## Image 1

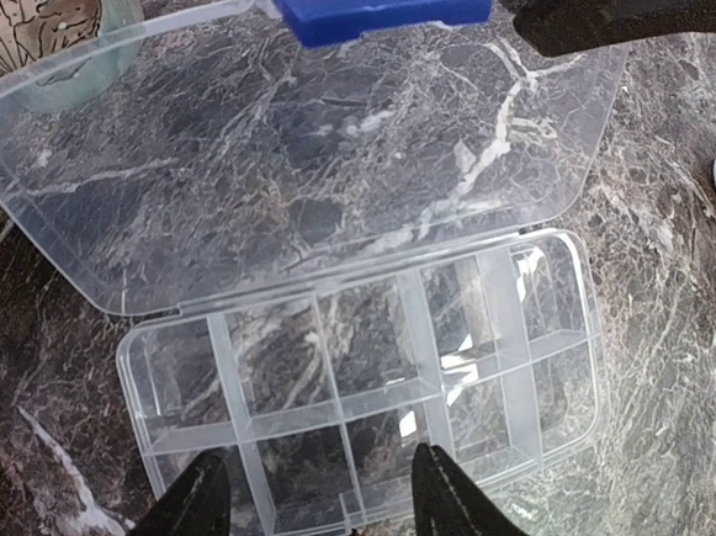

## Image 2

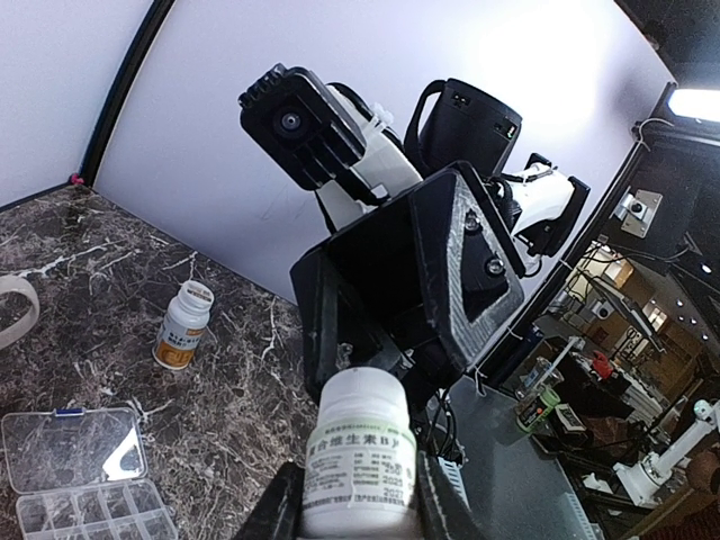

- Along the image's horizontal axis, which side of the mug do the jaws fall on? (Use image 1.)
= right
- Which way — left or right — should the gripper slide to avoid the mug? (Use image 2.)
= right
